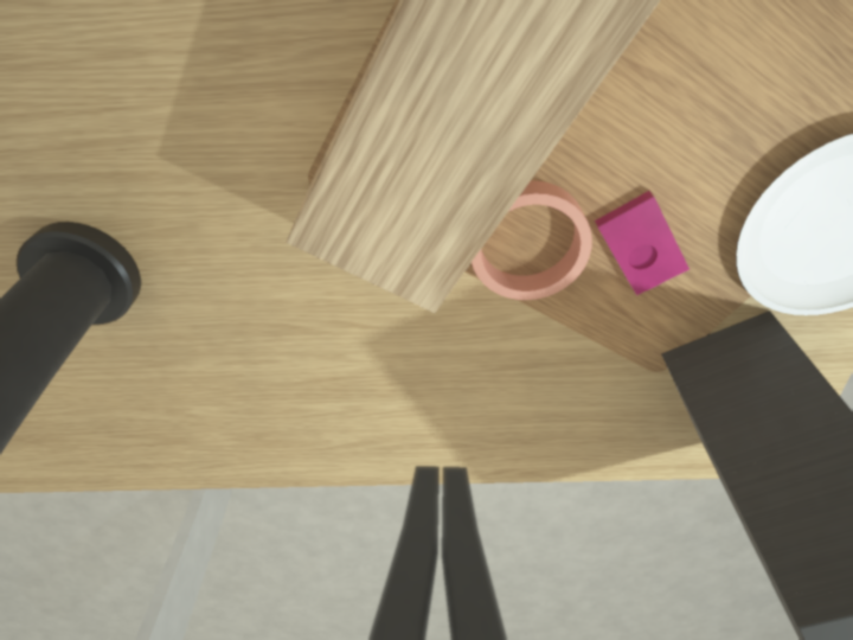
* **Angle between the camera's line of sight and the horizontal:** 54°
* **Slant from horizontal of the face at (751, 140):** 0°
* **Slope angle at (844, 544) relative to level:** 90°
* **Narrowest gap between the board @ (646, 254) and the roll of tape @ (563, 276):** 0.7 cm
